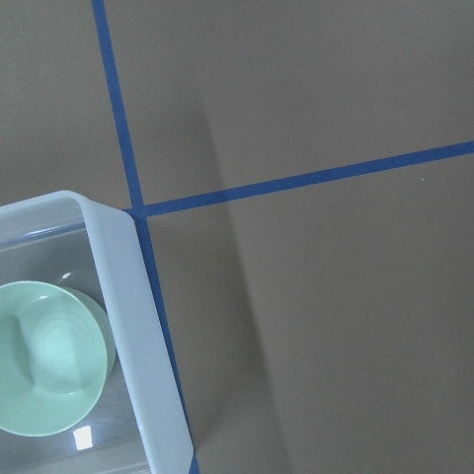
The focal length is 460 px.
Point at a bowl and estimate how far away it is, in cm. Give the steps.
Location: (41, 338)
Edges: (42, 282), (42, 435)
Size in the image = 435 - 282 = 153 px
Real size ≈ 12.2 cm
Distance from the camera = focal length * real size / size in the image = 460 * 12.2 / 153 = 36.7 cm
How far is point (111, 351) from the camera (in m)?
0.374
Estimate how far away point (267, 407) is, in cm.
39.2
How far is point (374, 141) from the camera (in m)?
0.382
